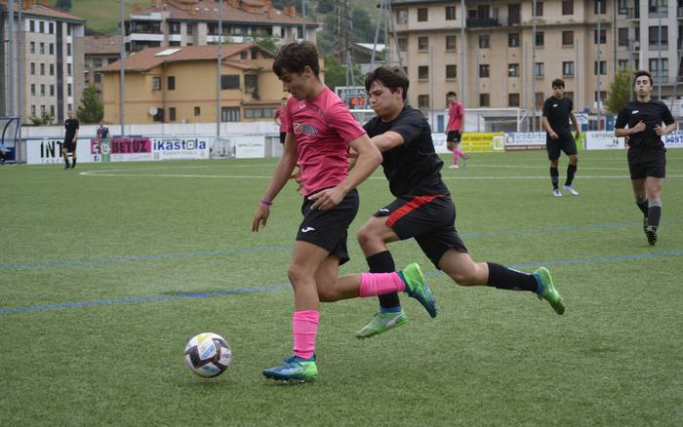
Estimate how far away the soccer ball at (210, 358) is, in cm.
558.6
